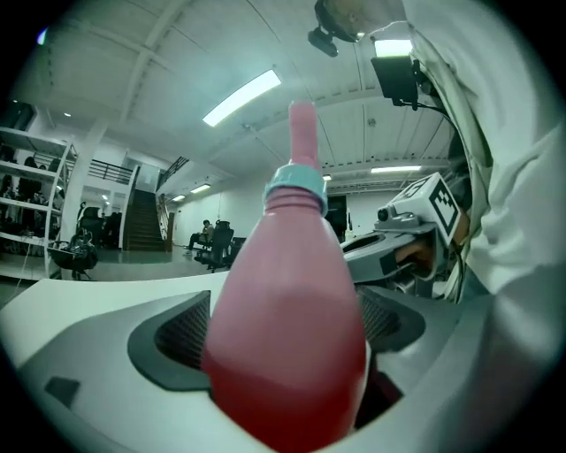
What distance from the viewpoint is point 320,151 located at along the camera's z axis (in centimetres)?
270.7

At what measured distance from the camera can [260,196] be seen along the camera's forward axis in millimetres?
3343

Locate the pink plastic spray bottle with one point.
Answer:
(293, 336)
